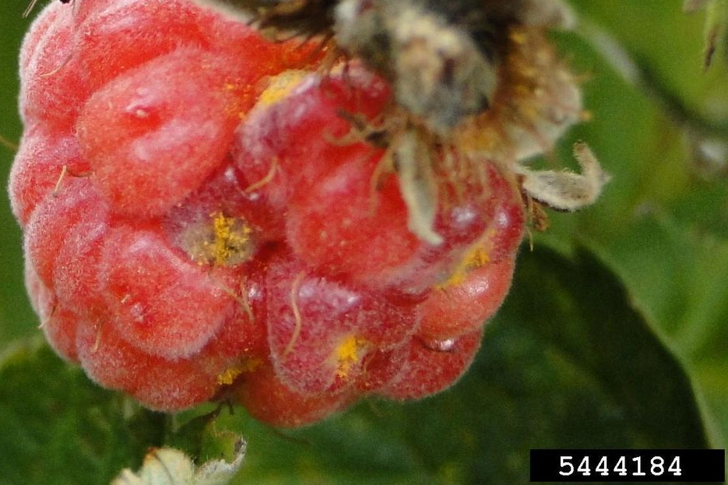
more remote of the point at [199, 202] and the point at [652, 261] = point at [652, 261]
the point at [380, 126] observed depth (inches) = 1.7
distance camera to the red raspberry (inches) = 1.8
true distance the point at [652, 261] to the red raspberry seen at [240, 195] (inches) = 1.2
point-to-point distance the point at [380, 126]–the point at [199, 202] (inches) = 0.2
